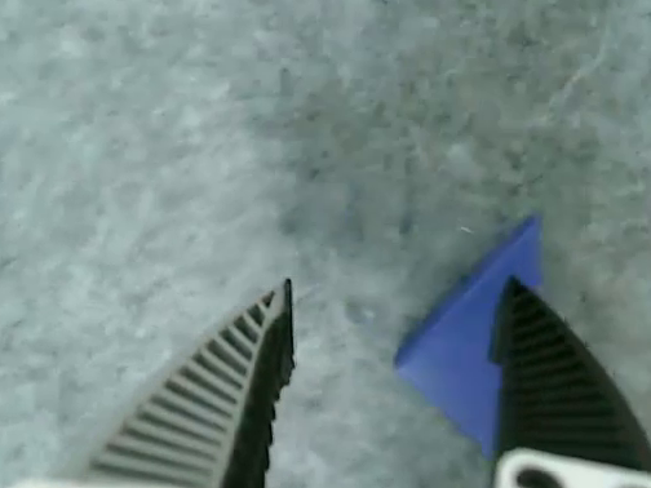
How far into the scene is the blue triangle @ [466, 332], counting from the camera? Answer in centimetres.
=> 13.4 cm
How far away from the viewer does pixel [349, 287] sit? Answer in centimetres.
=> 14.3 cm
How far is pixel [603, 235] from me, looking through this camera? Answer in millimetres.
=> 138 mm
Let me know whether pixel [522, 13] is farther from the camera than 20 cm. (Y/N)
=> N
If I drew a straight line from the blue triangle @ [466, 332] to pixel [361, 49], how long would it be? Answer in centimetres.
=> 7.0 cm
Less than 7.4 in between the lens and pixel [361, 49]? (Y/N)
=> Y
